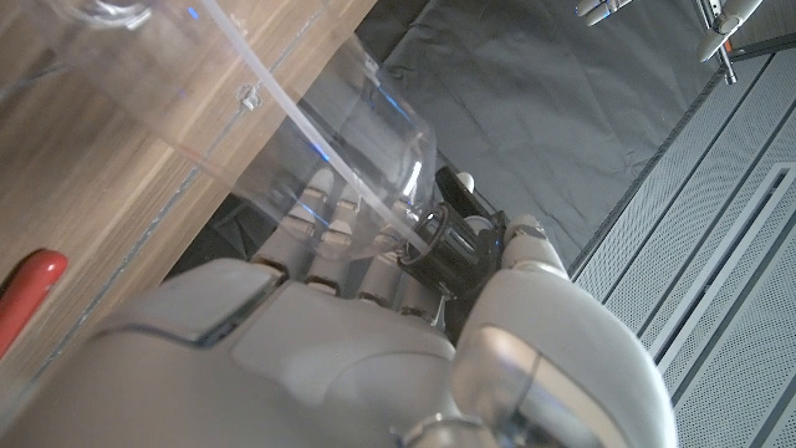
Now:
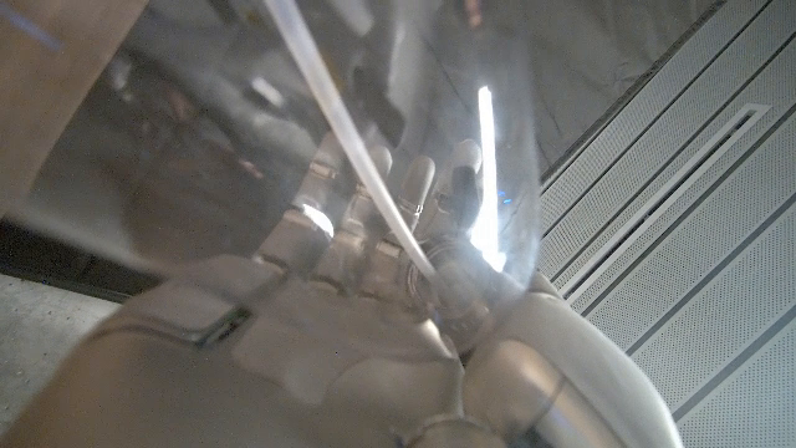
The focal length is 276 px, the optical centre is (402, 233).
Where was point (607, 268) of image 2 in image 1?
[679, 350]
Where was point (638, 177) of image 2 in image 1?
[682, 246]
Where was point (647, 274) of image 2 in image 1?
[732, 355]
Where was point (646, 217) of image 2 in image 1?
[706, 287]
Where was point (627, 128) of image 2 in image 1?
[654, 200]
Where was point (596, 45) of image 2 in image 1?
[599, 143]
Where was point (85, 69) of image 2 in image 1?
[194, 230]
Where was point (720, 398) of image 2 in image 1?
out of view
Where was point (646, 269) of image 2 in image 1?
[728, 349]
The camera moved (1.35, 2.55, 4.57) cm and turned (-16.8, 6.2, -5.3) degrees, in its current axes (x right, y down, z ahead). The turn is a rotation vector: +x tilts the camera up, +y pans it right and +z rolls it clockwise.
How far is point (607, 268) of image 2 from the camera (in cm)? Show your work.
Same point in image 1: (679, 350)
Lens distortion: small, but non-square pixels can throw off triangulation
Depth ≈ 128.9 cm
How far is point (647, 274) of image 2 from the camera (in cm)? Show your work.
Same point in image 1: (732, 355)
Lens distortion: small, but non-square pixels can throw off triangulation
Depth ≈ 124.1 cm
